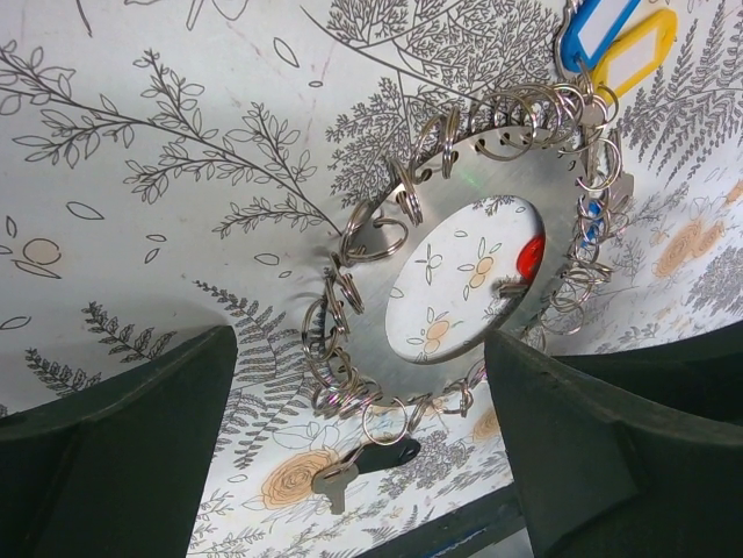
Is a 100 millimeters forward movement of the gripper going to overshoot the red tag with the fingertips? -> Yes.
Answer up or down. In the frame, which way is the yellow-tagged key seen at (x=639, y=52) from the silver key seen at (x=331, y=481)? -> up
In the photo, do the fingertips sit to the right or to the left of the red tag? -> left
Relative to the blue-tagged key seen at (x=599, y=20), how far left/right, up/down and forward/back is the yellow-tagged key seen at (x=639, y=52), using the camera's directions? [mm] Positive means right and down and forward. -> (27, 0, 21)
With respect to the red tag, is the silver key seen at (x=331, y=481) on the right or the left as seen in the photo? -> left
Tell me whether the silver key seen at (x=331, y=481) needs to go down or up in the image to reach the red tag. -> up
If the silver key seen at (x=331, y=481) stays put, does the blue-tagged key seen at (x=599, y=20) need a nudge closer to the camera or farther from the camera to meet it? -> farther
